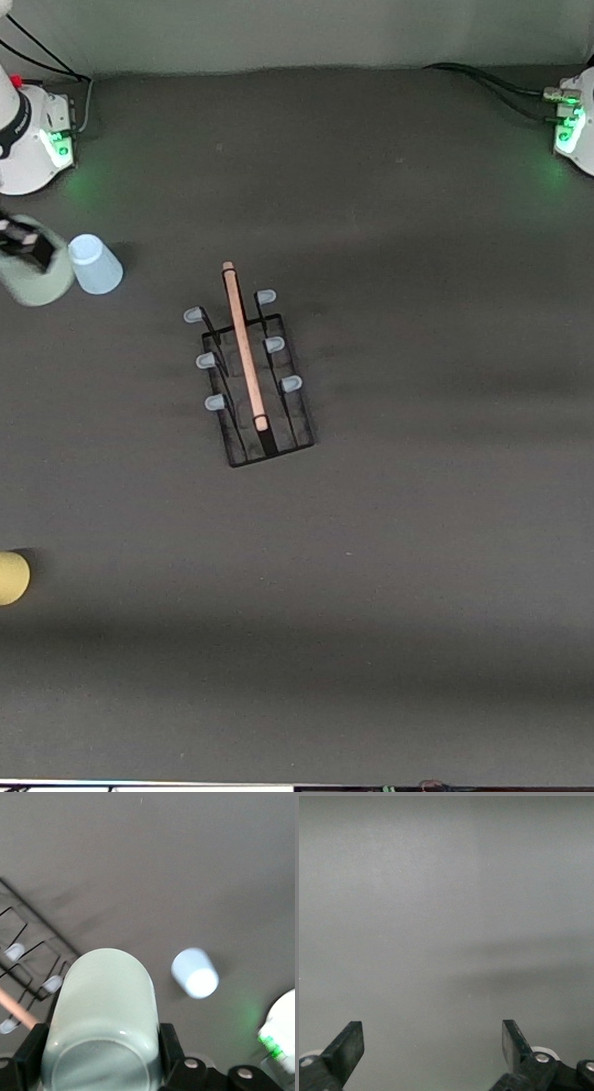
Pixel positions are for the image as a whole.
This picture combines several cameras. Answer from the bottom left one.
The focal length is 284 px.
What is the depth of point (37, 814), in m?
0.482
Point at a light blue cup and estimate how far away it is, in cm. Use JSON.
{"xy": [195, 973], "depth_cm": 50.1}
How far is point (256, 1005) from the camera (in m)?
0.633
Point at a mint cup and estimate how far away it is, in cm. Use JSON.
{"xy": [100, 1005], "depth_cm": 13.9}
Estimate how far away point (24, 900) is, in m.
0.527
